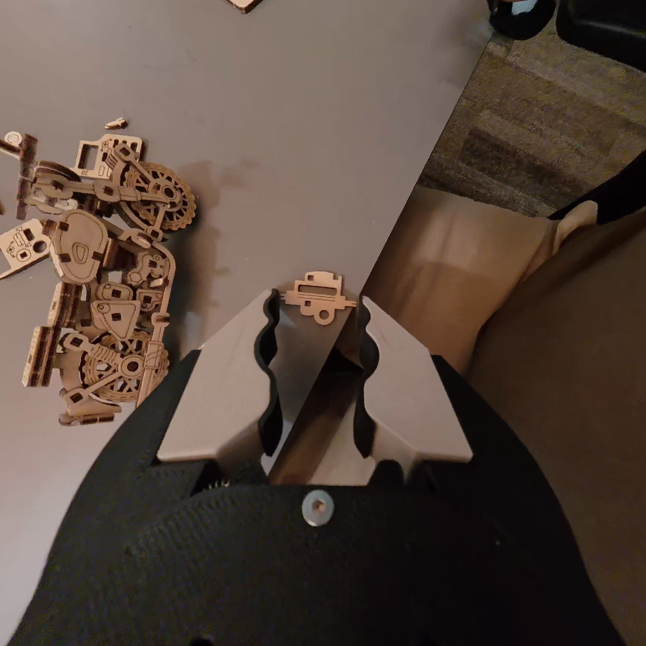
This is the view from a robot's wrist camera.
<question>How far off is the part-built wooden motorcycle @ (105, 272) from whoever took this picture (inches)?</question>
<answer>About 4.7 in.</answer>
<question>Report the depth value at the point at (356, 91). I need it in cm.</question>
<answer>About 17.5 cm.</answer>
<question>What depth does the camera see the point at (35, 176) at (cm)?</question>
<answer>About 10.0 cm.</answer>
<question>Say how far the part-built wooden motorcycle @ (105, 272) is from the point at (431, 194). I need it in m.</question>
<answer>About 0.203 m.</answer>
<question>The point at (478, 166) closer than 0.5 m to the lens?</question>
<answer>No.</answer>
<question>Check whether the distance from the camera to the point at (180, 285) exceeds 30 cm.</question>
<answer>No.</answer>
